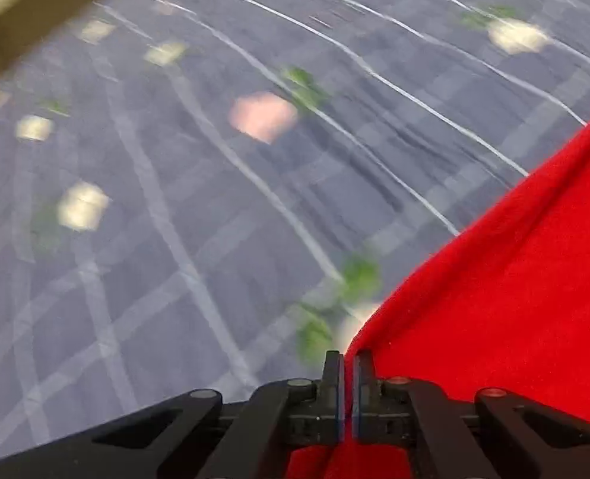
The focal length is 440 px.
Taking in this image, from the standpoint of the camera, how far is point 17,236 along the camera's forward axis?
333 millimetres

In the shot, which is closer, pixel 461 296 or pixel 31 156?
pixel 461 296

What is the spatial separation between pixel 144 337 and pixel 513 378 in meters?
0.183

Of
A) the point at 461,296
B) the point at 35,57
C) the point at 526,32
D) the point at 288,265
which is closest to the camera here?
the point at 461,296

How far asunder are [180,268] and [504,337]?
0.572ft

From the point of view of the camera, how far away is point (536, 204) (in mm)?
175

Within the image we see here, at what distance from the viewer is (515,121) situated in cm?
23.9

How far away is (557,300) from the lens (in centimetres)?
15.4

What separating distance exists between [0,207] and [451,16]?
469 mm

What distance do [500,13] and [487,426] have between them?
0.362 metres

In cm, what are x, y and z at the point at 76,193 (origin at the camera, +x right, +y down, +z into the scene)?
(-18.3, -3.9, 33.5)

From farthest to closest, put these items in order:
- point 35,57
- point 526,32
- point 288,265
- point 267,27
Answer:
point 35,57 > point 267,27 > point 526,32 > point 288,265

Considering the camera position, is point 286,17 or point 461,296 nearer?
point 461,296

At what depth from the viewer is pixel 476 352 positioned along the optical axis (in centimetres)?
15.5

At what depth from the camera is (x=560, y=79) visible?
0.821 feet

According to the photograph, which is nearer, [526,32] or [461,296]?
[461,296]

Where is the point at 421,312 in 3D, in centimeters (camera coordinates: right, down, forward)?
(5.0, 2.9, 16.9)

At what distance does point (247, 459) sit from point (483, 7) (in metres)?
0.399

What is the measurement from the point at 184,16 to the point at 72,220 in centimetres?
34.5

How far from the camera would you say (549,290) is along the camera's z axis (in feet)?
0.516

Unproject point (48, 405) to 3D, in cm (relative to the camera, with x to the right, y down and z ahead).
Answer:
(-14.7, 9.4, 21.6)

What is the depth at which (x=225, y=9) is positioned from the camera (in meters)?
0.484

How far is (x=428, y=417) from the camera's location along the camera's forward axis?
82mm
